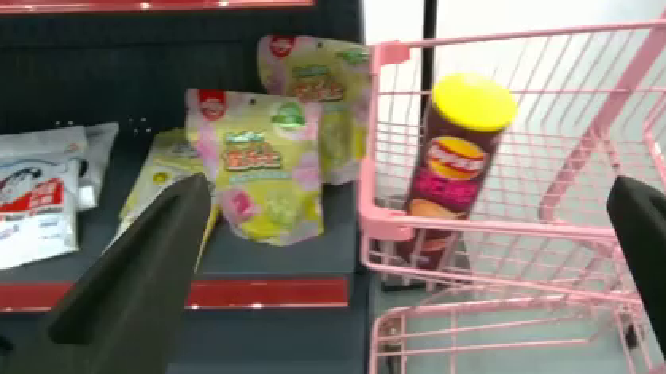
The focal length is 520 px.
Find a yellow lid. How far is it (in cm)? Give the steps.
Pixel: (472, 101)
Edge pixels: (437, 84), (511, 121)
Size in pixels = sqrt((511 - 437)^2 + (121 - 84)^2) = 83 px
Actual size ≈ 6.9 cm
Depth = focal length * actual size / size in pixels = 520 * 6.9 / 83 = 43.2 cm
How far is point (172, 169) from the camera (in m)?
0.776
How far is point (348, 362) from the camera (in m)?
1.009
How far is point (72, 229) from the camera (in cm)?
72.2
